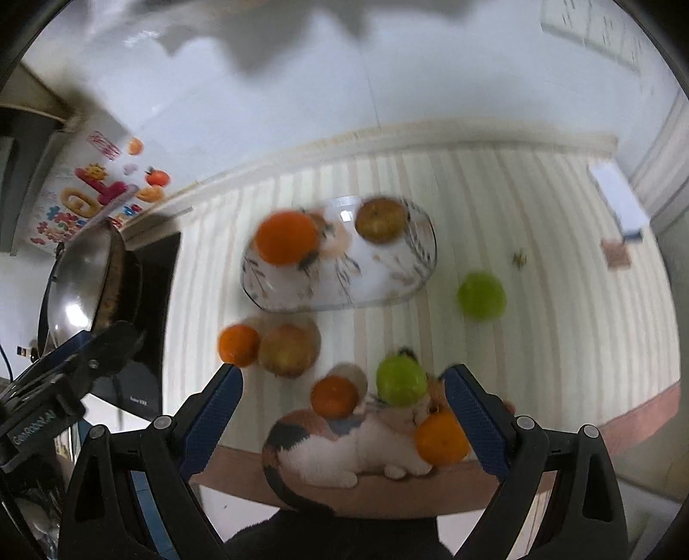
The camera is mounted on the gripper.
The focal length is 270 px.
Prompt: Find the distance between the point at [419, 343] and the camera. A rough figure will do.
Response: 31 cm.

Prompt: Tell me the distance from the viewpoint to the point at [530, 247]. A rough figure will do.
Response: 31 cm.

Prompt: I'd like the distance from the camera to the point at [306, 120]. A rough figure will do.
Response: 36 cm.

